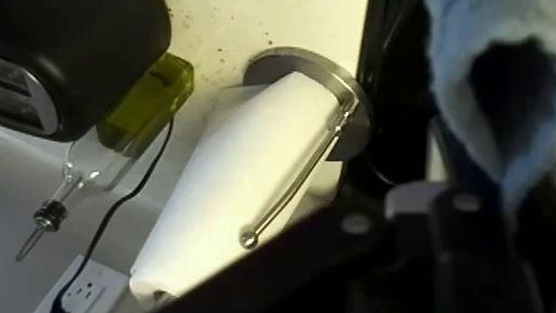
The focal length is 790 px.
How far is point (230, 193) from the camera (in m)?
0.786
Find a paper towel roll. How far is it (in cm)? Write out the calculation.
Location: (262, 137)
Edge pixels: (146, 303), (303, 75)
Size in pixels = sqrt((303 - 146)^2 + (303 - 75)^2) = 277 px
Actual size: about 29.4 cm
Depth = focal length * actual size / size in pixels = 790 * 29.4 / 277 = 83.8 cm
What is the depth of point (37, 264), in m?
0.967
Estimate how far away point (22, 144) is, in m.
1.081
